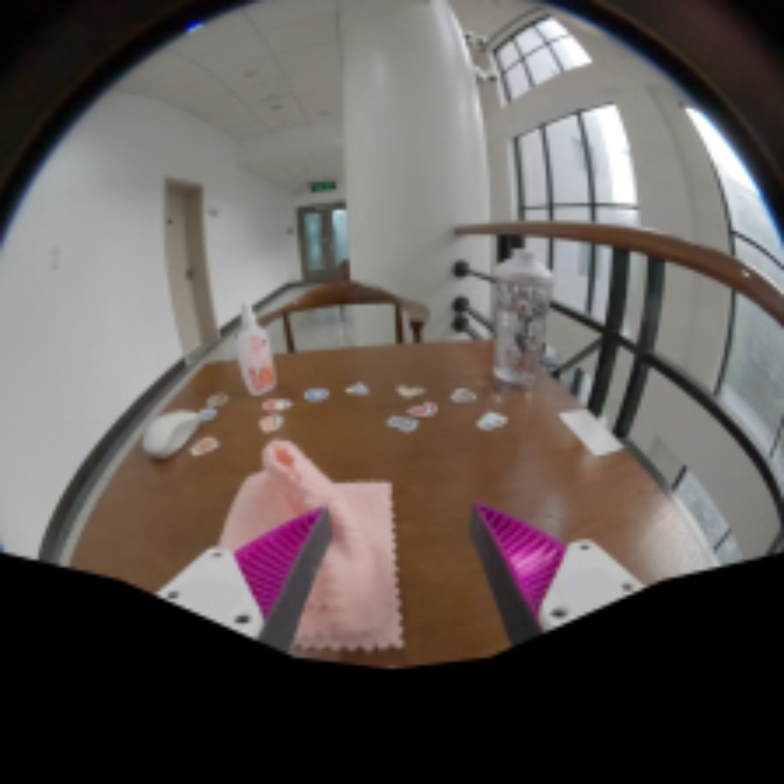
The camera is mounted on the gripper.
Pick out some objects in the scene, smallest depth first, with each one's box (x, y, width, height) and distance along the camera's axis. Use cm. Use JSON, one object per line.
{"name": "white paper card", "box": [560, 410, 63, 45], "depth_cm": 32.1}
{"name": "white computer mouse", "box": [144, 410, 56, 48], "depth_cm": 32.1}
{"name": "small sticker", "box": [189, 438, 31, 17], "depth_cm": 34.6}
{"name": "clear plastic bottle", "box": [494, 248, 59, 140], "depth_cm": 35.9}
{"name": "small sticker", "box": [476, 413, 32, 17], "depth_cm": 37.4}
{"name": "small sticker", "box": [388, 416, 32, 18], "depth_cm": 37.8}
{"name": "small sticker", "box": [259, 416, 25, 18], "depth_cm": 38.9}
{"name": "white spray bottle", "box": [238, 304, 38, 92], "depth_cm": 44.2}
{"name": "wooden chair", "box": [259, 262, 171, 92], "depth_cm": 109.5}

